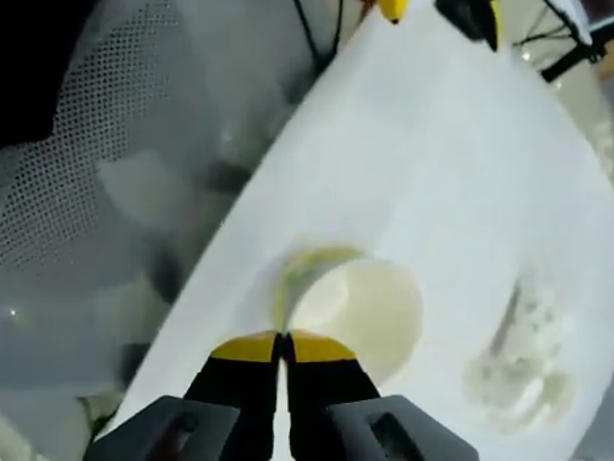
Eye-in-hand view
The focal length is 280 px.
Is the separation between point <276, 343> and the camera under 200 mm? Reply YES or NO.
YES.
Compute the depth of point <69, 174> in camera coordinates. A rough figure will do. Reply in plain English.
From the lens, point <69, 174> is about 117 mm away.
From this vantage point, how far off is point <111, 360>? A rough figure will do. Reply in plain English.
Point <111, 360> sits 189 mm from the camera.
